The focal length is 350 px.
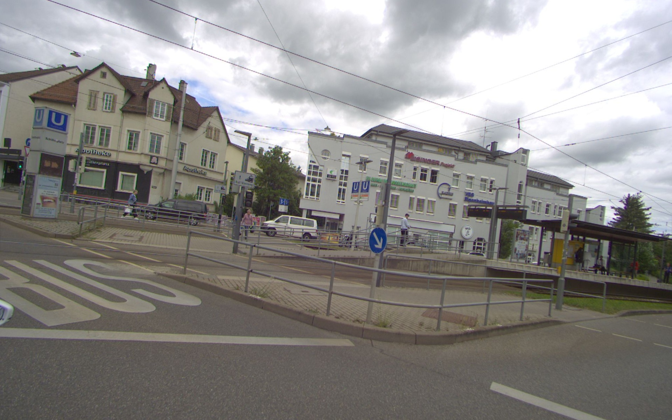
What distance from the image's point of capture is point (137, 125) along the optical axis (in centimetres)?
3235

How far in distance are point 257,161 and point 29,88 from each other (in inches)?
987

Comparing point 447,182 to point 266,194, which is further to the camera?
point 266,194

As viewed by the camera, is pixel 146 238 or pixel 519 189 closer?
pixel 146 238

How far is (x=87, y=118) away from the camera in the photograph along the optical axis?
32.0m

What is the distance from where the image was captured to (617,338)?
7374 millimetres

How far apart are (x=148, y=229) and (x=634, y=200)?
98.4 meters

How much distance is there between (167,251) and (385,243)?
7.88 metres

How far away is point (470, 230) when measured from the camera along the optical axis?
38.6 m

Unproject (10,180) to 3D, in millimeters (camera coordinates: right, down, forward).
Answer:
(-32916, -3826, 34771)

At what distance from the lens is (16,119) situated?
34890 millimetres

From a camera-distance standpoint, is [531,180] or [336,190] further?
[531,180]

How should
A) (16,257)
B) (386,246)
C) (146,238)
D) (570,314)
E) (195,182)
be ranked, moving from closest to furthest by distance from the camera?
(386,246) → (16,257) → (570,314) → (146,238) → (195,182)

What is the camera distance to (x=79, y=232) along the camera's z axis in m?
10.5

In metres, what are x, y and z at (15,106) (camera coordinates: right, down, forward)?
(-32.41, -10.90, 34.72)

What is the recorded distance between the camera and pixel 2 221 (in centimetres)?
1145

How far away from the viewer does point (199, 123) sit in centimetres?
3686

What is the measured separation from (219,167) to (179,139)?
687cm

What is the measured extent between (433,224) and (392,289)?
2990 cm

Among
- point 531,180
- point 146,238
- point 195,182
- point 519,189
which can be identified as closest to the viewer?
point 146,238

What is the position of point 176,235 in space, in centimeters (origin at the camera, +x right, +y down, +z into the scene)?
(-725, 70, 1556)

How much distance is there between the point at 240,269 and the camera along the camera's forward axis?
917 cm

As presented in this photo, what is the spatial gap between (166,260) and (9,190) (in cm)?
3670
